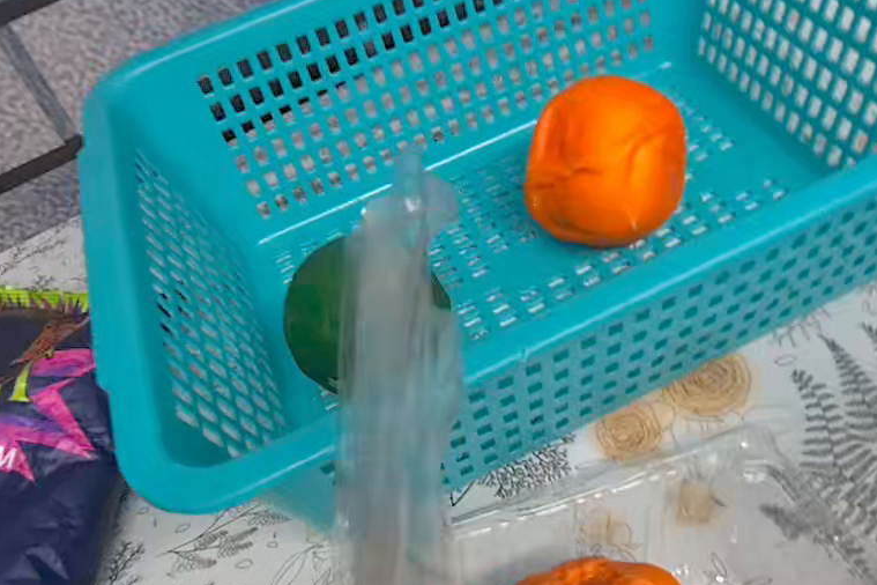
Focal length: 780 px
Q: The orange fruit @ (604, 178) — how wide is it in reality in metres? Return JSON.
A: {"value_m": 0.070}
